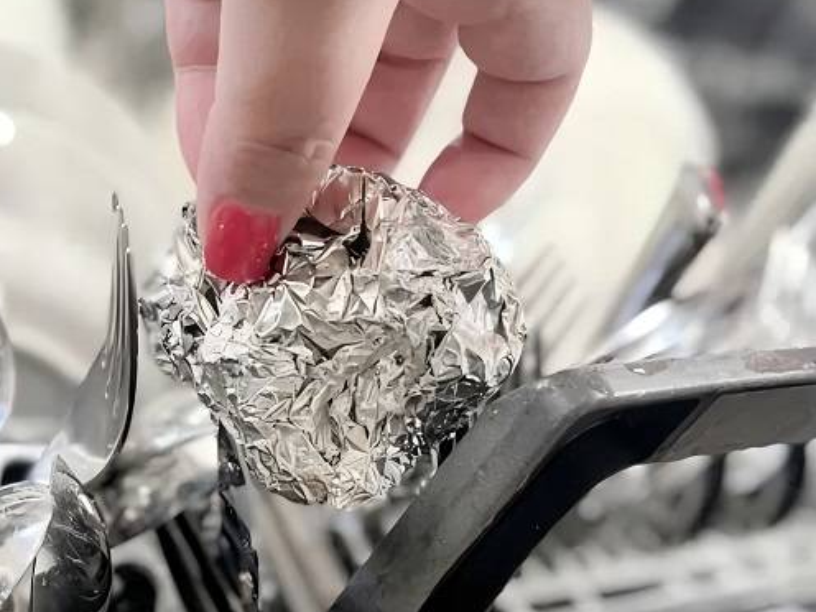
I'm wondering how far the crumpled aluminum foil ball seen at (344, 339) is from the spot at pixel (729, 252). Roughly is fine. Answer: 0.19 meters.
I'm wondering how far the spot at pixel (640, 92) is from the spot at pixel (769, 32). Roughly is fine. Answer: 0.04 meters.
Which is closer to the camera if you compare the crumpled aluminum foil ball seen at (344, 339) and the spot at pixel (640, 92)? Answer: The crumpled aluminum foil ball seen at (344, 339).
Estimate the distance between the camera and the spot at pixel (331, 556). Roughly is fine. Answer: 0.32 meters.
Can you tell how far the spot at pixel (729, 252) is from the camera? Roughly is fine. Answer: 0.41 meters.
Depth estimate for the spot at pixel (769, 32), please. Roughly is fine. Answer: 0.43 meters.
